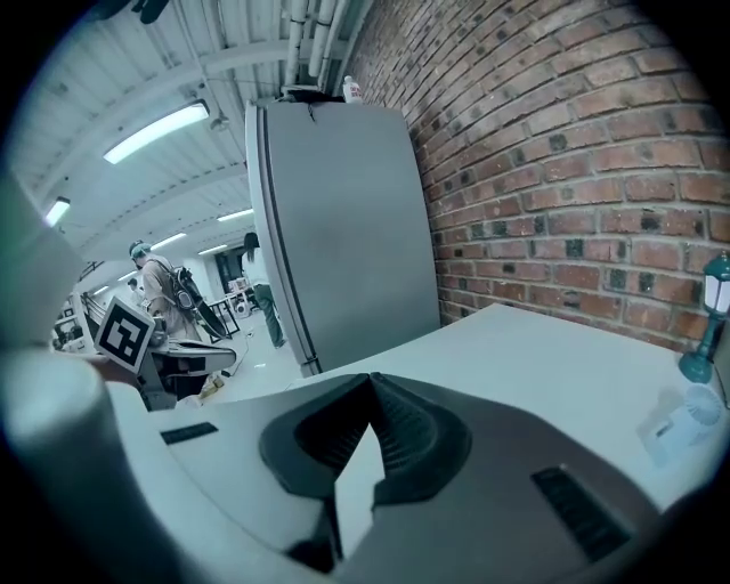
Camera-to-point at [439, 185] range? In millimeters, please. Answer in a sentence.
The point at [439, 185] sits about 549 millimeters away.
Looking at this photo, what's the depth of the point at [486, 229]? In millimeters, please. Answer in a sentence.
The depth is 444 millimeters.
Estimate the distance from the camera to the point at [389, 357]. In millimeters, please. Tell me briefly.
Roughly 352 millimeters from the viewpoint.
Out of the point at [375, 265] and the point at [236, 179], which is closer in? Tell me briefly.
Should be the point at [375, 265].
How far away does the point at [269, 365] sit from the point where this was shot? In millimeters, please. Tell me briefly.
1731 millimeters from the camera.
